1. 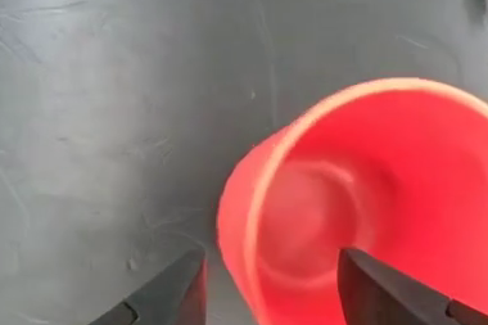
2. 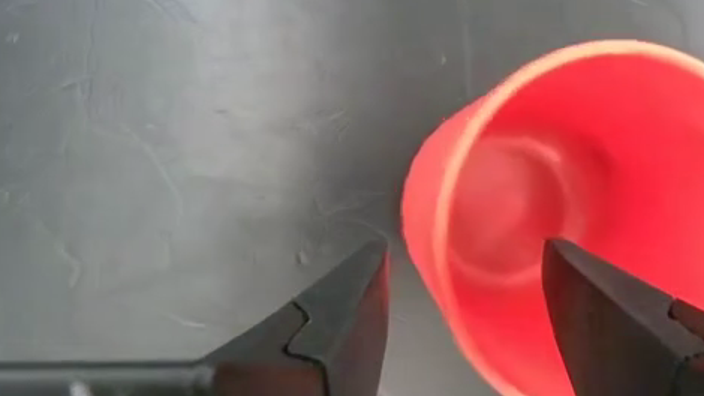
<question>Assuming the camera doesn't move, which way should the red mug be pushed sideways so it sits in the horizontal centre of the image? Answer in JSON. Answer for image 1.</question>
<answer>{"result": "left"}</answer>
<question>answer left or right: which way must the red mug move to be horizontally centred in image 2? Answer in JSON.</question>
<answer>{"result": "left"}</answer>
